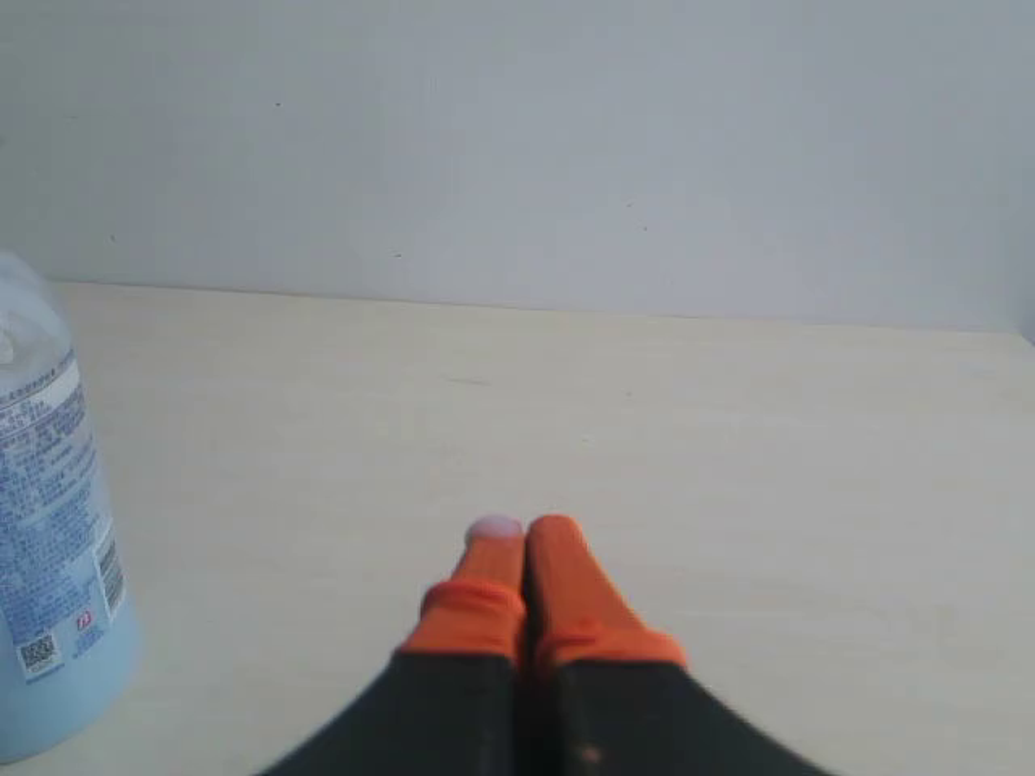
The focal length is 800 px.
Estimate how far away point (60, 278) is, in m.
0.699
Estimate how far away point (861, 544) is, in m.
0.439
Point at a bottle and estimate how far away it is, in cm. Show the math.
Position in the image: (49, 568)
Opposite edges: (67, 324), (67, 736)
Apparent size = 736 − 324 = 412 px
Actual size ≈ 16.0 cm
Distance from the camera = focal length × actual size ÷ apparent size = 800 × 16.0 ÷ 412 = 31.1 cm
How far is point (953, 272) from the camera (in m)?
0.661
